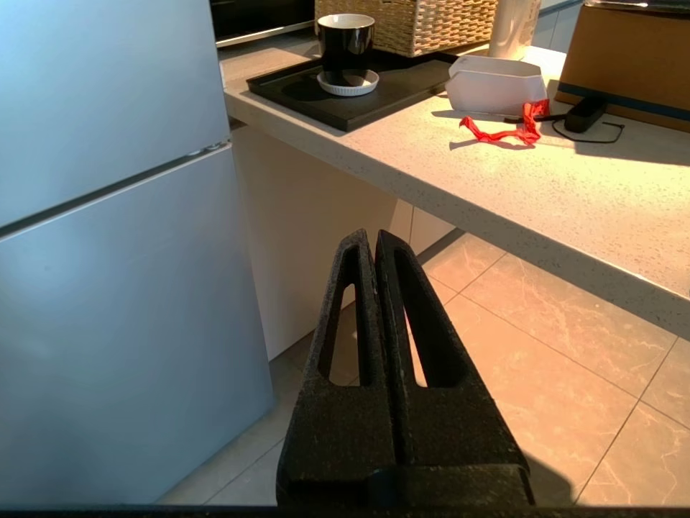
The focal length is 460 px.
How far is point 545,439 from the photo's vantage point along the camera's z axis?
3.936 ft

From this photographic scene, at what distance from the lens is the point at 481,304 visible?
1.568 metres

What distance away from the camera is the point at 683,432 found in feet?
4.052

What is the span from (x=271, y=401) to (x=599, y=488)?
83.4 cm

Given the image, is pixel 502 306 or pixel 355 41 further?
pixel 502 306

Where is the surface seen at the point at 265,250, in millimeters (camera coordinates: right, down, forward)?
(-183, -21, 1067)

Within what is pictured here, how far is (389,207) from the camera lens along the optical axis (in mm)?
1368

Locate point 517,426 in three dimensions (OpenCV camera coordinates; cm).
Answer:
(45.4, 44.0, 122.2)

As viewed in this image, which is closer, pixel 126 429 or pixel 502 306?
pixel 126 429

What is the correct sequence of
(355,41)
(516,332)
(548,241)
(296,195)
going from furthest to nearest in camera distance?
(516,332) → (296,195) → (355,41) → (548,241)

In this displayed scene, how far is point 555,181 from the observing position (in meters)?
0.567

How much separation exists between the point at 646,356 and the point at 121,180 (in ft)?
4.891

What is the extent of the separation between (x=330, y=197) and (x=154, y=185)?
518mm

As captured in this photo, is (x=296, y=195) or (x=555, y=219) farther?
(x=296, y=195)

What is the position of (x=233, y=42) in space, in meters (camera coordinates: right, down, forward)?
(-0.239, -0.461, 0.982)

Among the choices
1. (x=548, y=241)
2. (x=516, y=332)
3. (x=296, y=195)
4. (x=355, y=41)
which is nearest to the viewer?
(x=548, y=241)

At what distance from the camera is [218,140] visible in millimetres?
755

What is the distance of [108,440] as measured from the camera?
87.6 cm

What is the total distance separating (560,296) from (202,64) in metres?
1.375

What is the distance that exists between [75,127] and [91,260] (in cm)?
20.2

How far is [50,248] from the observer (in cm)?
63.7

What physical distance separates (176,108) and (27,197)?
23.3 cm

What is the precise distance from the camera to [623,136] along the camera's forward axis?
660mm
